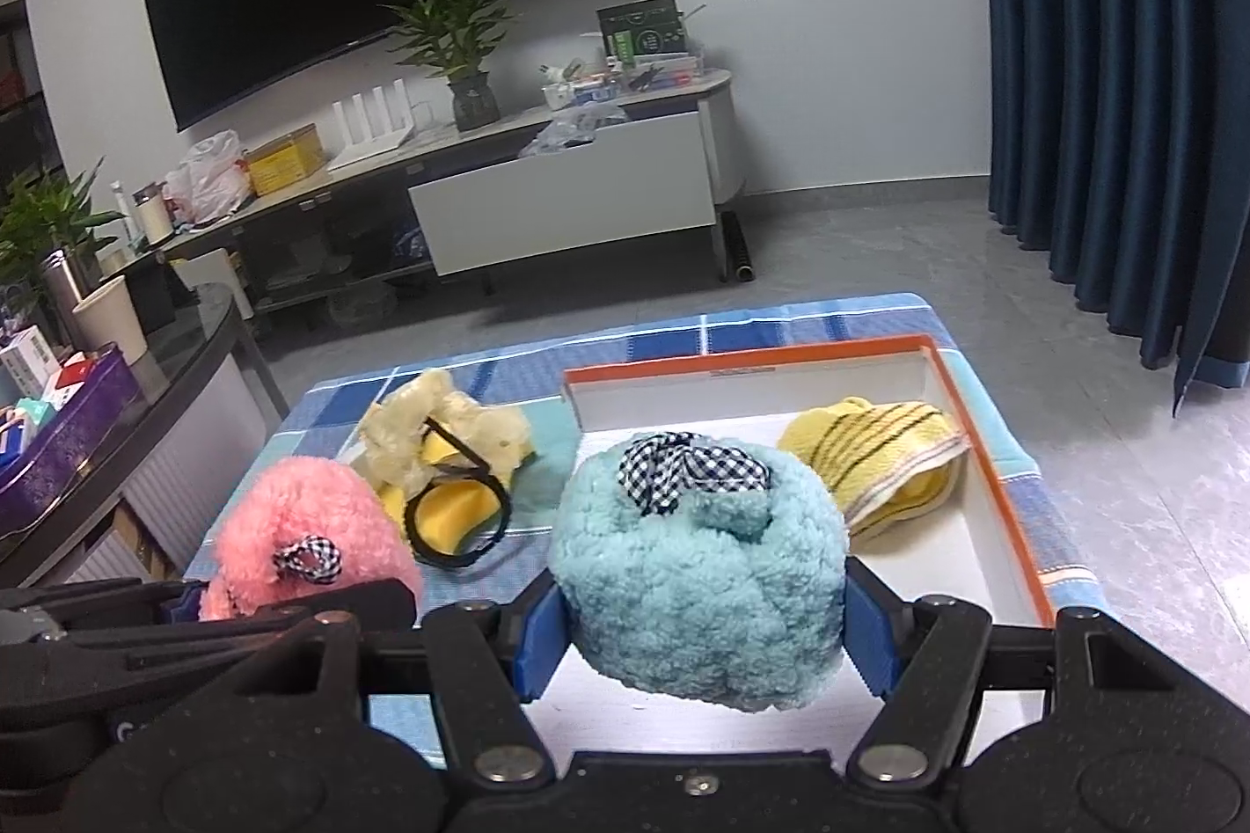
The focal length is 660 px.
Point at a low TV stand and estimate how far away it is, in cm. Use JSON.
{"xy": [555, 185], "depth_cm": 121.5}
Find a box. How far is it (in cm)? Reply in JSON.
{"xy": [1006, 503], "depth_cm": 26.9}
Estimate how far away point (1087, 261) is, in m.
1.11
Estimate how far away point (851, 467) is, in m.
0.30
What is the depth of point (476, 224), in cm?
125.4
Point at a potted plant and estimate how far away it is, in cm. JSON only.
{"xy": [459, 35], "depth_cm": 120.7}
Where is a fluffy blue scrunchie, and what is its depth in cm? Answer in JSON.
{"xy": [697, 572], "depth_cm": 11.8}
